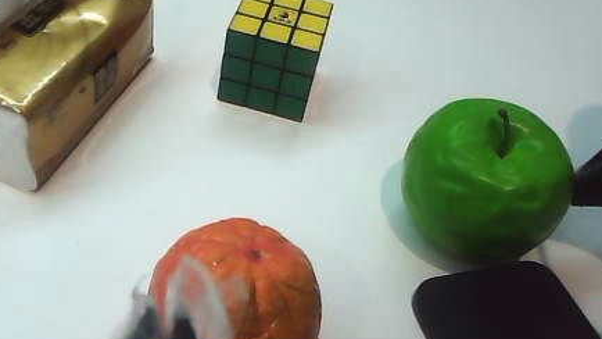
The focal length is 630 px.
In 3D, how far are the fingertips from the orange at (x=275, y=321)? 14.5 centimeters
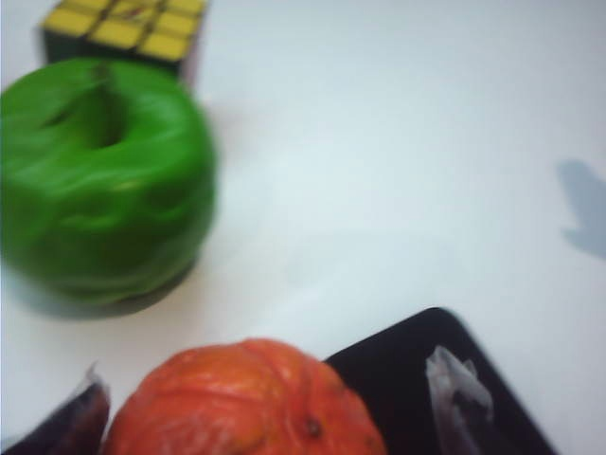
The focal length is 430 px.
In 3D, how far are the fingertips from the wrinkly orange-red orange at (x=251, y=397)? 1.0 centimeters
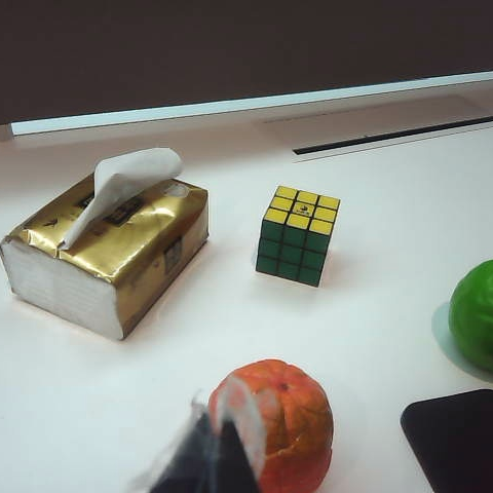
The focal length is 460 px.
In 3D, how far are the fingertips from the cube at (x=299, y=218)? 29.6 centimeters
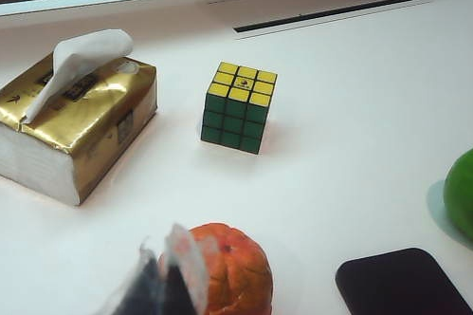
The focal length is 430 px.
In 3D, how far are the fingertips from the cube at (x=239, y=92)? 29.7 centimeters
